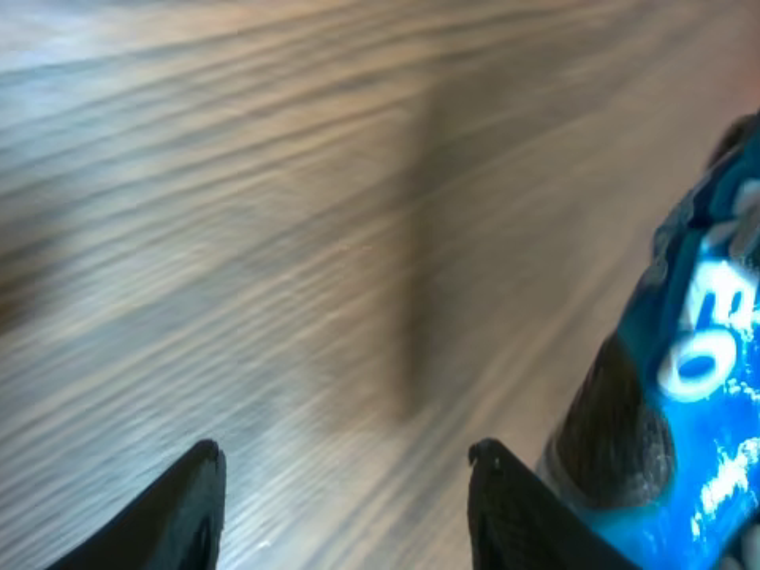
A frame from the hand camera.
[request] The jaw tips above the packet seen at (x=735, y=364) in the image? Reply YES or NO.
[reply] NO
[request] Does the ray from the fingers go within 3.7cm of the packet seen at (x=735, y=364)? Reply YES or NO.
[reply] NO
